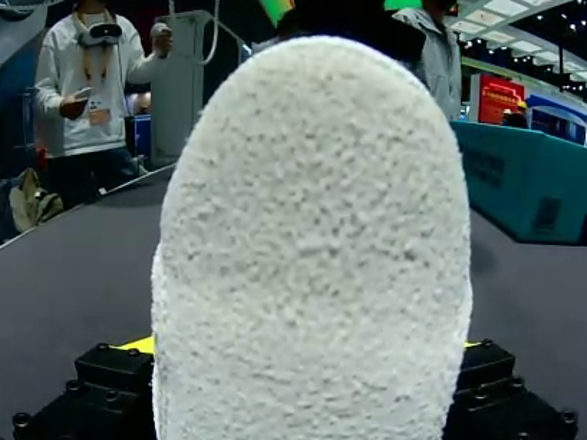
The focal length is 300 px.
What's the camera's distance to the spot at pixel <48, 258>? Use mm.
It's about 227mm away.
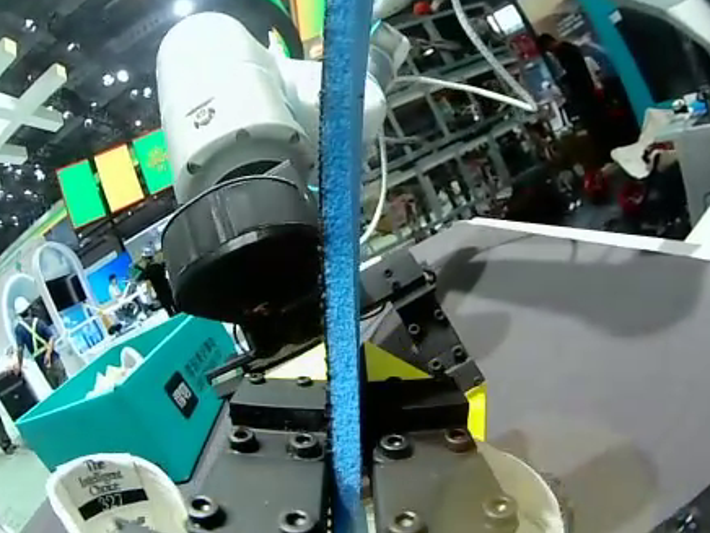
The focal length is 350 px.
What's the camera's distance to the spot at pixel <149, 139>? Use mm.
It's about 5411mm away.
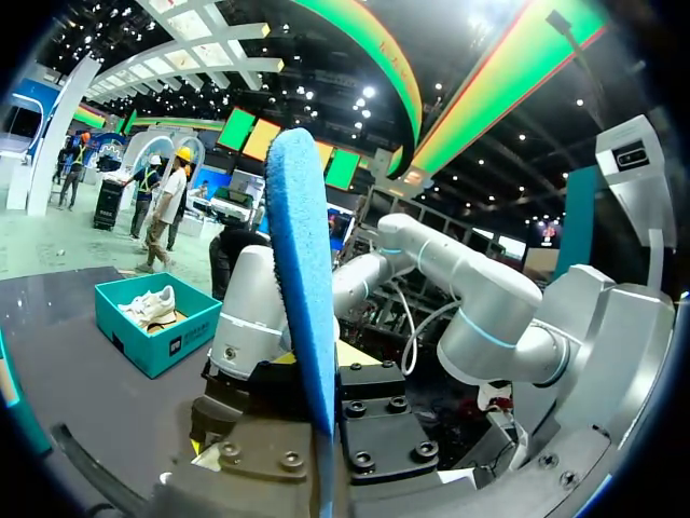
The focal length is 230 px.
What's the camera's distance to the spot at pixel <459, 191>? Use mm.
It's about 5891mm away.
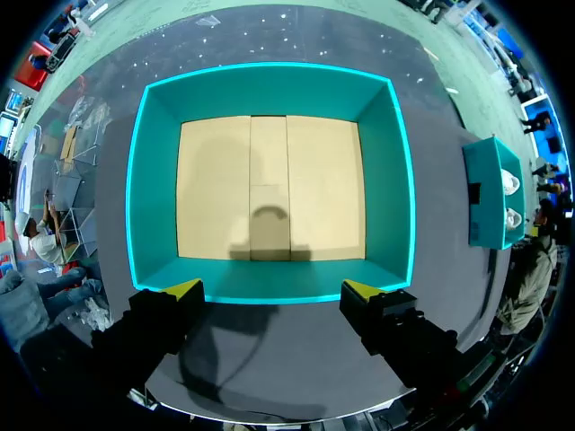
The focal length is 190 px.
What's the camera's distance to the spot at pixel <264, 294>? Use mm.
It's about 202mm away.
